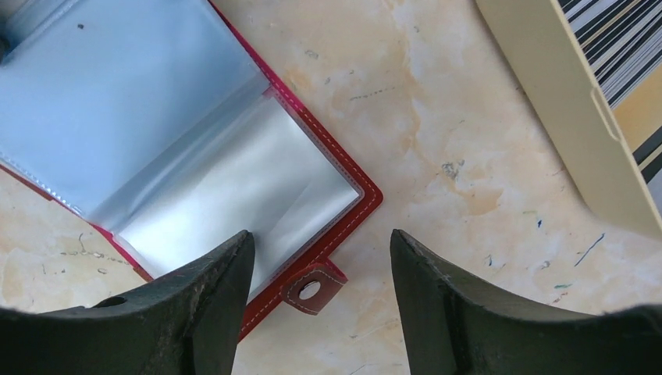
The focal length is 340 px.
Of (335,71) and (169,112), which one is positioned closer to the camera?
(169,112)

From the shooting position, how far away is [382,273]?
17.5 centimetres

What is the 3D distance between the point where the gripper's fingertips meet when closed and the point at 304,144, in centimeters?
4.1

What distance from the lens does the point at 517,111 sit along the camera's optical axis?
0.550 ft

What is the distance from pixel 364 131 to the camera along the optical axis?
6.25 inches

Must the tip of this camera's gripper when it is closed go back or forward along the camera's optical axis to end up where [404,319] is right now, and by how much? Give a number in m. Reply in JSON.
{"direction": "back", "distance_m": 0.026}

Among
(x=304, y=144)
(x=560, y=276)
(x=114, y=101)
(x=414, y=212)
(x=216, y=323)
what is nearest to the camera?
(x=216, y=323)

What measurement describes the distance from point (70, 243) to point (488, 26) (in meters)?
0.21

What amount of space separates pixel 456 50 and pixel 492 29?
0.67 inches

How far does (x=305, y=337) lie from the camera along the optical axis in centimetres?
17.6

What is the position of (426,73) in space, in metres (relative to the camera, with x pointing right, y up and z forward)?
(0.045, 0.054, 0.157)

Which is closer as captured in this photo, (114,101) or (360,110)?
(114,101)

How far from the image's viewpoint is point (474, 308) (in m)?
0.07

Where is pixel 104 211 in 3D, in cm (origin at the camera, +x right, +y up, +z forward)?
(-9.2, -0.9, 13.6)

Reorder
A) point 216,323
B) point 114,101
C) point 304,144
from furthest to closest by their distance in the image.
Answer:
point 304,144
point 114,101
point 216,323

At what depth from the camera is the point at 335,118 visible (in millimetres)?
155

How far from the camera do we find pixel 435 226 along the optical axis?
0.571 ft

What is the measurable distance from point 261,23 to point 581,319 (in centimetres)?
14.6

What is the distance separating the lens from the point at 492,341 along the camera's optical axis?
0.06 metres

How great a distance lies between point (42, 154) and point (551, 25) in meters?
0.19

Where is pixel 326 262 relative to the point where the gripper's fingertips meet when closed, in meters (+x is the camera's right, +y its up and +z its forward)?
(0.002, -0.014, 0.012)

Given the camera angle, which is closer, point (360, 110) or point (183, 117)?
point (183, 117)

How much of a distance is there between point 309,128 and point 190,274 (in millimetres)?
84

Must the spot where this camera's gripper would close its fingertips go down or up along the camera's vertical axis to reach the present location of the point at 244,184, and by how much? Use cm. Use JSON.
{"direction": "up", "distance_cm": 2.3}

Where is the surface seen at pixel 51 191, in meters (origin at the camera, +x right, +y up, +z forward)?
(-0.107, 0.000, 0.127)

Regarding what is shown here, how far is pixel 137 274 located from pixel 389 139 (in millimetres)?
135

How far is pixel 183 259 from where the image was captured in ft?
0.49
